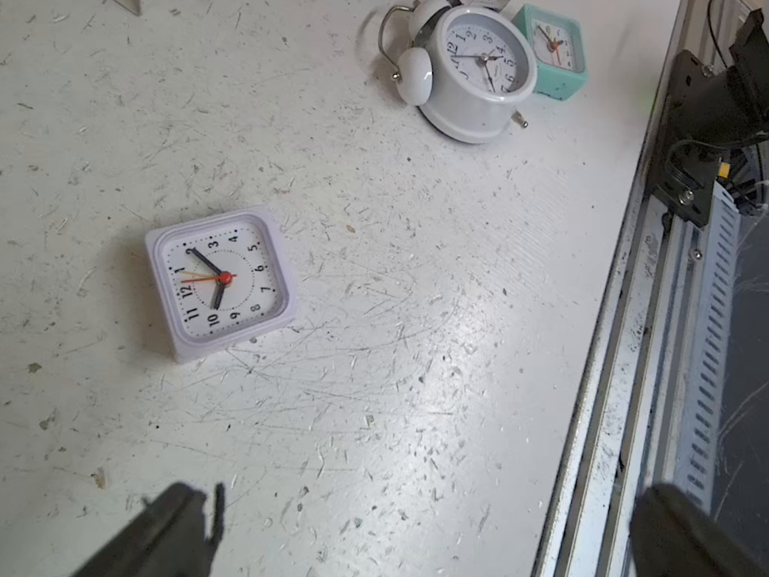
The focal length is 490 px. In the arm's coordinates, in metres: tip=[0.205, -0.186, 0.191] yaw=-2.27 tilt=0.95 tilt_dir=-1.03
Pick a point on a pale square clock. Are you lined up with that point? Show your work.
Pale square clock: pixel (221, 282)
Where the gripper would land if lowered vertically: (276, 478)
Offset right in the picture: about -0.039 m
Offset up in the picture: about 0.082 m
Picture right, in the arm's axes = (cos(yaw), sin(yaw)) = (cos(-2.27), sin(-2.27)) = (-0.644, -0.765)
Picture up, in the arm's axes = (-sin(yaw), cos(yaw)) = (0.765, -0.644)
Move = offset right * picture right + offset up * picture up = -0.039 * (-0.644, -0.765) + 0.082 * (0.765, -0.644) = (0.088, -0.023) m
Target = tip + move = (0.205, -0.186) + (0.088, -0.023) = (0.293, -0.209) m
Length of the move = sqrt(0.088^2 + (-0.023)^2) = 0.091 m
Lined up (within 0.02 m)? 0.091 >= 0.02, so no
